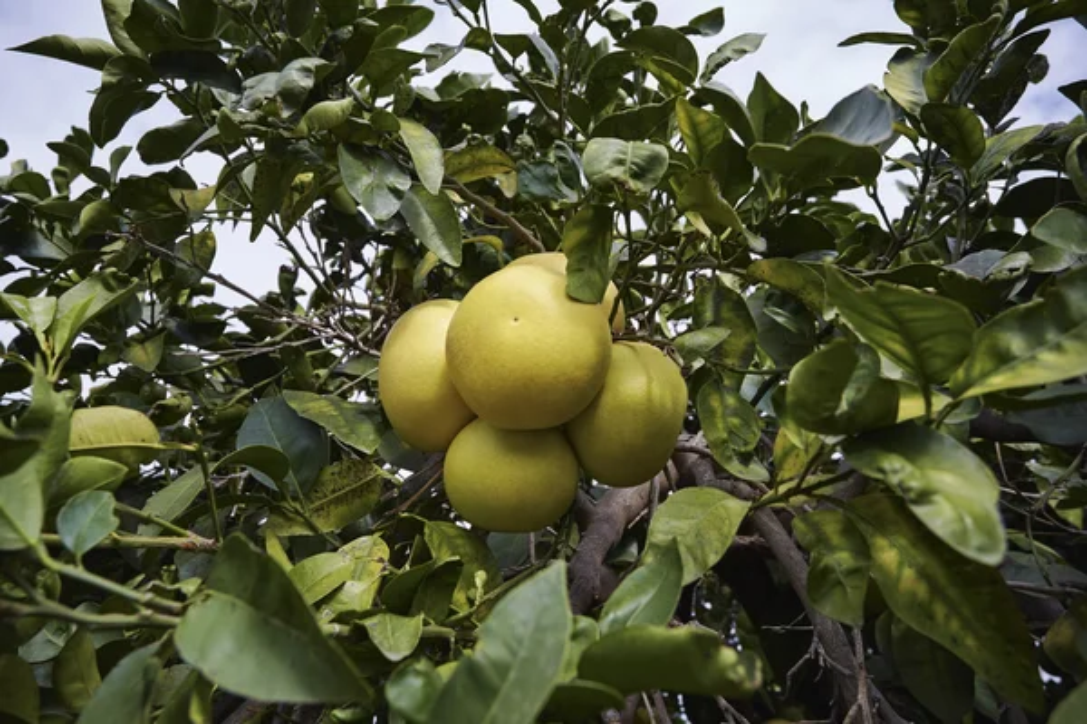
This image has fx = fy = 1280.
Question: distance camera the tree branch at x=600, y=538
Answer: Approx. 113.7 cm

Question: Depth check: is the twig at x=145, y=542 in front of the spot at x=357, y=495 from the camera's point of view? Yes or no?
Answer: Yes

Question: what is distance between the cluster of citrus fruit at x=529, y=395 and the twig at x=145, y=542
Answer: Approx. 26.7 cm

Question: camera to the cluster of citrus fruit at x=529, y=395 distance pls
Answer: Approx. 86.2 cm

Question: Please determine whether the spot at x=865, y=393 is closer to the camera than the yellow-green citrus fruit at x=526, y=350. Yes or no?
Answer: Yes

Question: please estimate depth for the spot at x=20, y=238
Answer: Approx. 123.5 cm

